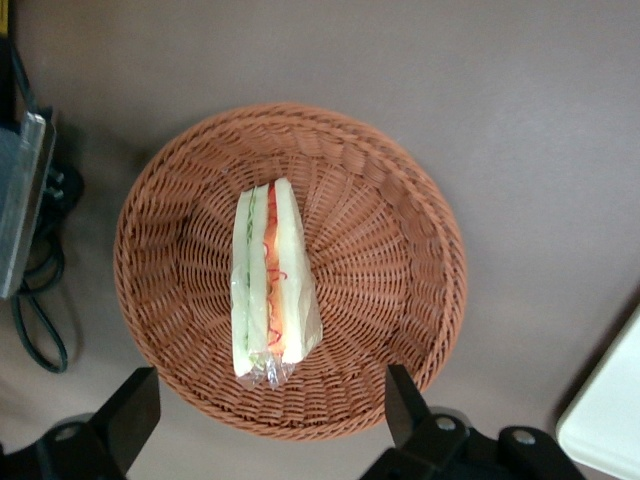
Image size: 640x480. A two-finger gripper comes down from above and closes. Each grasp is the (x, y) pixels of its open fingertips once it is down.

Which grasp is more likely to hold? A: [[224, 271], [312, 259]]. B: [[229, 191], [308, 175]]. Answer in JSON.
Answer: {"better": "A", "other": "slips"}

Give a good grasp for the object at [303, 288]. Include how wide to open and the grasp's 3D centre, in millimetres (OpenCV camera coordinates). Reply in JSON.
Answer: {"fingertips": [[220, 308], [316, 293]], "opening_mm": 73, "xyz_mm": [-40, 40, 279]}

